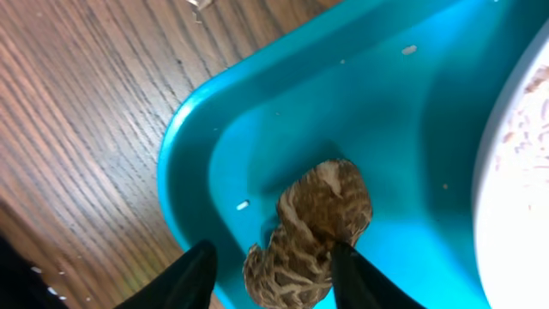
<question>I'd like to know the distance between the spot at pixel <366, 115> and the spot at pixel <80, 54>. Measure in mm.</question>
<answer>112mm</answer>
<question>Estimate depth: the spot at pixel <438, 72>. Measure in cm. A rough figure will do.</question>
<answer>9cm</answer>
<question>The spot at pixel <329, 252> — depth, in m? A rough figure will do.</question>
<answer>0.09m</answer>
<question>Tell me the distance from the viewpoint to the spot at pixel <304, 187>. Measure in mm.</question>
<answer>97mm</answer>
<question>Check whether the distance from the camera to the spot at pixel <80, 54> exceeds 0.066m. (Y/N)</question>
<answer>Y</answer>
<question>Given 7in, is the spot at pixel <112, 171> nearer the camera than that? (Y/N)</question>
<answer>Y</answer>
